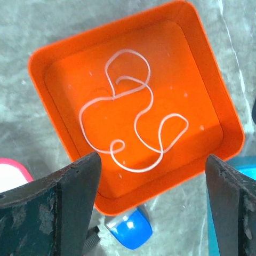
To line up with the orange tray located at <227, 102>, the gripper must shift right.
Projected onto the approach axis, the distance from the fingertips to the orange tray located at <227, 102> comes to 11.2 cm.
